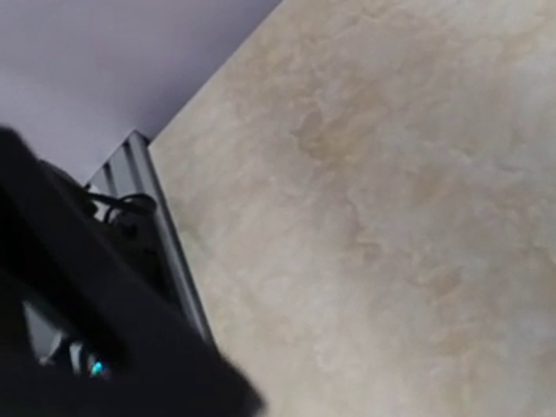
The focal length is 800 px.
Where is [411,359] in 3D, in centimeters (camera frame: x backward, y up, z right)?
(-38.8, -7.4, 6.6)

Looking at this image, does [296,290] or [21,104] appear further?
[21,104]

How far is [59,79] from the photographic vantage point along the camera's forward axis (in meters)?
0.737

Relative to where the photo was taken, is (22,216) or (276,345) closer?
(22,216)

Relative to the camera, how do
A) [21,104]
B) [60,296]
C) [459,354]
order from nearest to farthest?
1. [60,296]
2. [459,354]
3. [21,104]

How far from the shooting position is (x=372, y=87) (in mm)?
536

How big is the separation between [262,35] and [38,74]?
0.697 ft

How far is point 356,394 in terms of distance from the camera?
400 mm

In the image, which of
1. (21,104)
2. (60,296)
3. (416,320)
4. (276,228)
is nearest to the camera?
(60,296)

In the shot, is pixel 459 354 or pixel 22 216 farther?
pixel 459 354

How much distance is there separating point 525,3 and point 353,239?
0.178 metres

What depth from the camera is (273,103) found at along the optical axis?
0.619 m

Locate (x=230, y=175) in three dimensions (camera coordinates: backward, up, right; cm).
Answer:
(-60.6, 2.5, -3.6)

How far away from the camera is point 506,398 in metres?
0.338

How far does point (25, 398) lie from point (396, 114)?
0.439 m

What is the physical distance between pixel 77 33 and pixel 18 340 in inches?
24.12

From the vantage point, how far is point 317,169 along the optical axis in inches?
20.89

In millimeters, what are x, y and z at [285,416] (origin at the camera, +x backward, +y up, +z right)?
(-428, -113, 4)

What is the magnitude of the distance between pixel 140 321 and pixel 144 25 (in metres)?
0.668

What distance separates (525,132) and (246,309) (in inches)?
7.99

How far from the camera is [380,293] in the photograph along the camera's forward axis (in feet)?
1.403

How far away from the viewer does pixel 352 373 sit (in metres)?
0.410

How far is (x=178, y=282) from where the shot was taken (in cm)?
57.5
